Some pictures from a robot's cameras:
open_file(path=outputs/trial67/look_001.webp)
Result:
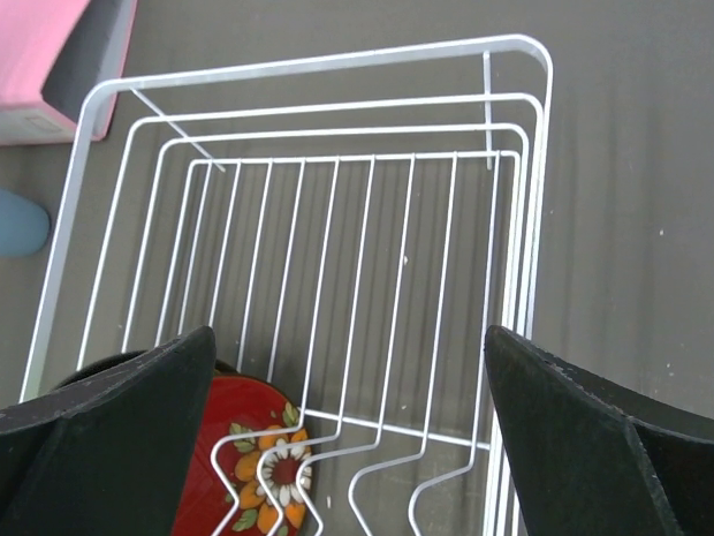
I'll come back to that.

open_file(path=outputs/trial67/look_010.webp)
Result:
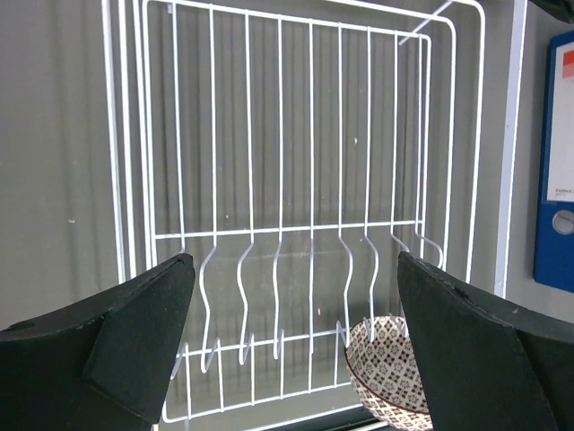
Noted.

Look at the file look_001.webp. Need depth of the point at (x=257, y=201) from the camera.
15.5 in.
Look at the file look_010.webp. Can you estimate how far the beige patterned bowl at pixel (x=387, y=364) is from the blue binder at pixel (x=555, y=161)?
13.1 in.
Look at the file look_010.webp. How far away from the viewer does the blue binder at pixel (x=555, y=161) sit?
17.3 in.
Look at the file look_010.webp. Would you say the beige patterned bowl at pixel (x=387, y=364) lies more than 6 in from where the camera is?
Yes.
